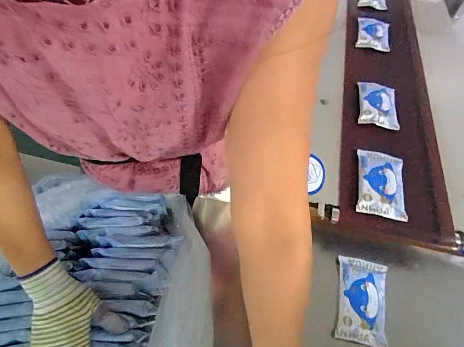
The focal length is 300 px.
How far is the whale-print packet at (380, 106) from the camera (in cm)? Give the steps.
Edges: (378, 84), (379, 126)
Real span ≈ 9.7 cm
Span in the image = √((379 - 378)² + (126 - 84)²) = 42 px
Distance = focal length × real span / span in the image = 300 × 9.7 / 42 = 69.3 cm
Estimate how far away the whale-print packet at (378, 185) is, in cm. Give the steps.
Edges: (381, 152), (381, 216)
Real span ≈ 12.3 cm
Span in the image = 216 - 152 = 64 px
Distance = focal length × real span / span in the image = 300 × 12.3 / 64 = 57.7 cm
